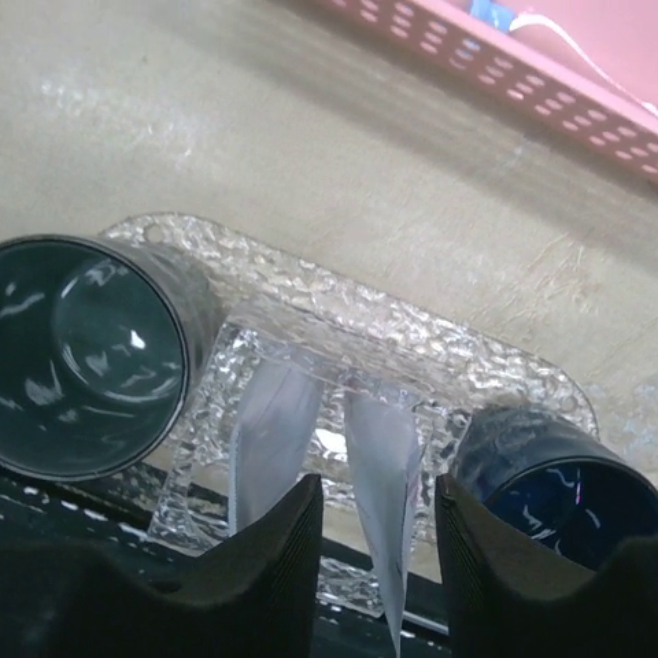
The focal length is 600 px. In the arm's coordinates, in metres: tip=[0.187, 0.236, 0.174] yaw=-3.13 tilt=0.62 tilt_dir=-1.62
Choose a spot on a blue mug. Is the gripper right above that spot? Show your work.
Blue mug: pixel (590, 506)
Where the gripper would land: (365, 368)
Gap right in the image: about 0.114 m
Gap up in the image: about -0.069 m
Image right, in the arm's axes = (cos(yaw), sin(yaw)) = (cos(-3.13), sin(-3.13)) = (-1.000, -0.012)
Image up, in the arm's axes = (-sin(yaw), cos(yaw)) = (0.012, -1.000)
Move = gap right * image right + gap up * image up = 0.114 * (-1.000, -0.012) + (-0.069) * (0.012, -1.000) = (-0.115, 0.068) m
Target = tip + move = (0.187, 0.236) + (-0.115, 0.068) = (0.072, 0.304) m
Length of the move = sqrt((-0.115)^2 + 0.068^2) = 0.134 m
Lined up (within 0.02 m)? 0.134 >= 0.02, so no
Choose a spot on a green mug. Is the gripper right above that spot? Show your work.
Green mug: pixel (65, 329)
Where the gripper would land: (365, 368)
Gap right in the image: about -0.142 m
Gap up in the image: about 0.023 m
Image right, in the arm's axes = (cos(yaw), sin(yaw)) = (cos(-3.13), sin(-3.13)) = (-1.000, -0.012)
Image up, in the arm's axes = (-sin(yaw), cos(yaw)) = (0.012, -1.000)
Move = gap right * image right + gap up * image up = -0.142 * (-1.000, -0.012) + 0.023 * (0.012, -1.000) = (0.142, -0.021) m
Target = tip + move = (0.187, 0.236) + (0.142, -0.021) = (0.329, 0.215) m
Length of the move = sqrt(0.142^2 + (-0.021)^2) = 0.144 m
Lined up (within 0.02 m)? 0.144 >= 0.02, so no
